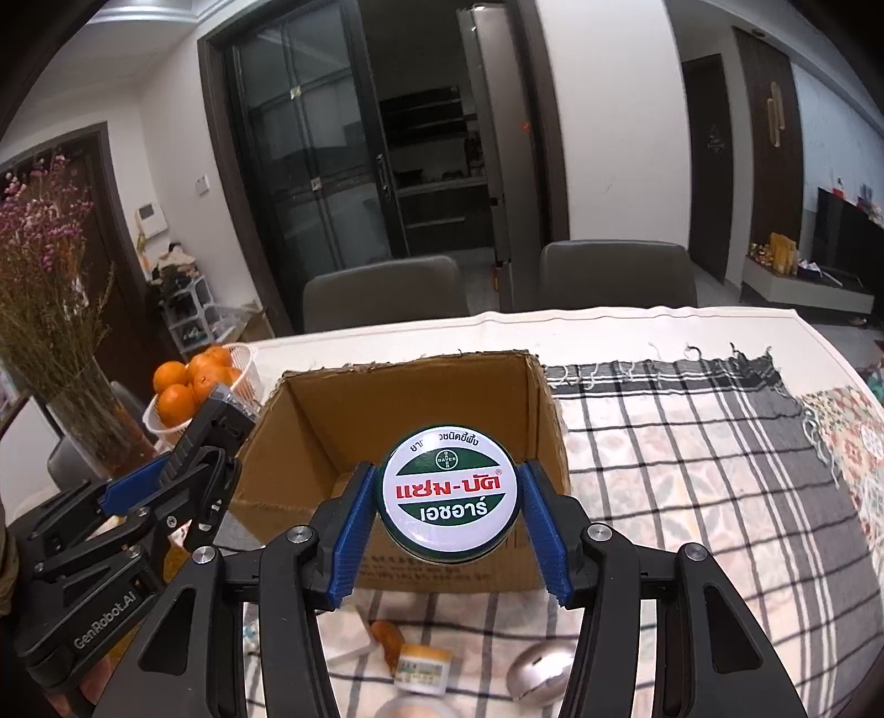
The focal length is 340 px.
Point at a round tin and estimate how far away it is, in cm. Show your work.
Pixel: (449, 492)
Edges: (377, 494), (518, 494)
Size in the image = 518 - 377 = 141 px
Physical size ~ 4.4 cm
Depth = focal length * physical size / size in the image = 340 * 4.4 / 141 = 10.6 cm
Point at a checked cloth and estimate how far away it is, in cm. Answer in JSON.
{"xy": [691, 442], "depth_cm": 32.6}
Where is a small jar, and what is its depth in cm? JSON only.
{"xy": [423, 669], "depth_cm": 17.6}
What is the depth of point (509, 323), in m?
0.611
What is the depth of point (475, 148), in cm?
286.9
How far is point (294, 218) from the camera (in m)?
1.425
